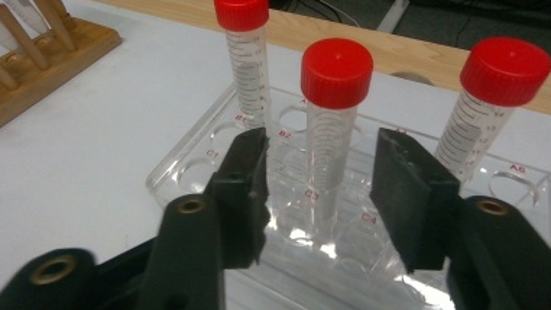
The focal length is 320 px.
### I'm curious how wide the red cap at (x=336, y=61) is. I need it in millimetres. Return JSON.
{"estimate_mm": 19}

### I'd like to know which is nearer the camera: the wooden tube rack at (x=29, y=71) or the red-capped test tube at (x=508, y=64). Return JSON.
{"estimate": "red-capped test tube"}

